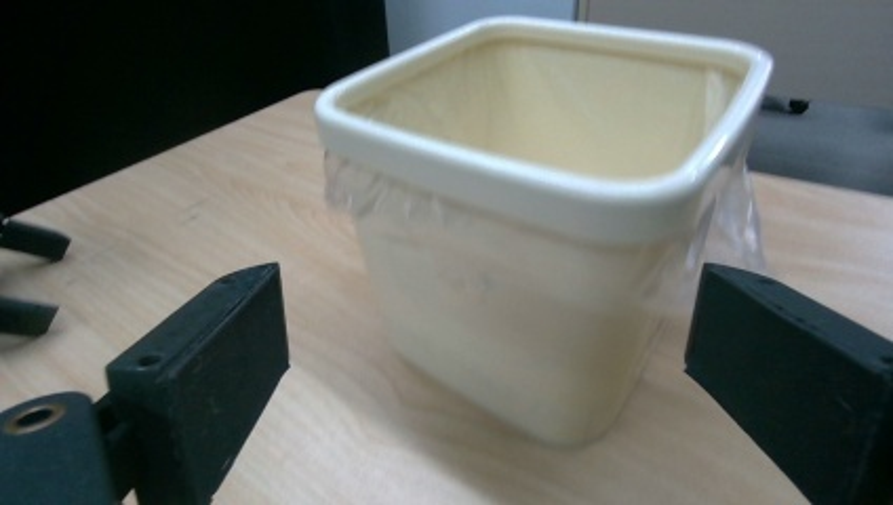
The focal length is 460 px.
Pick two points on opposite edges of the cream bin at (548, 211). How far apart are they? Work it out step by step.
Actual size ≈ 18.2 cm
Opposite edges: (354, 222), (758, 239)
Size in pixels = √((758 - 354)² + (239 - 222)²) = 404 px
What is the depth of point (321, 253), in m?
0.357
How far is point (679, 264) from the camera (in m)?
0.152
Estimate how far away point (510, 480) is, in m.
0.209
